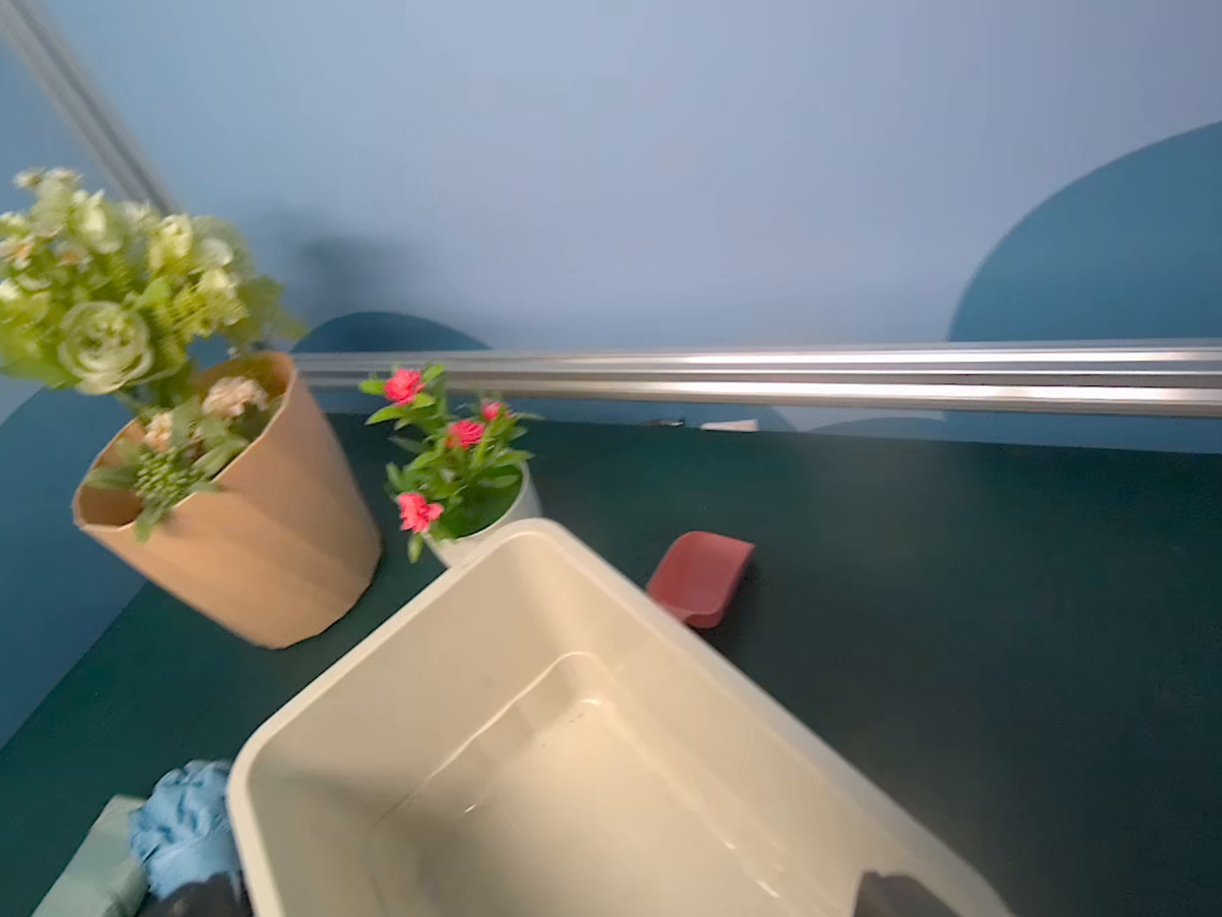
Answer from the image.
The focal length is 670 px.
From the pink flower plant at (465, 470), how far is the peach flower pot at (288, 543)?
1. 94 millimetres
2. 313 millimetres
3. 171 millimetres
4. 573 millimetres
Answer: 3
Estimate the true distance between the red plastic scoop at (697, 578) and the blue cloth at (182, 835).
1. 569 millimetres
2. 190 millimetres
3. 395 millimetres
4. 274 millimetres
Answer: 3
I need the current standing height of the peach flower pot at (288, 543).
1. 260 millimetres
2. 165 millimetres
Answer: 2
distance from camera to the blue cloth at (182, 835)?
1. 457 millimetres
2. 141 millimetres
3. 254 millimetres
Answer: 1
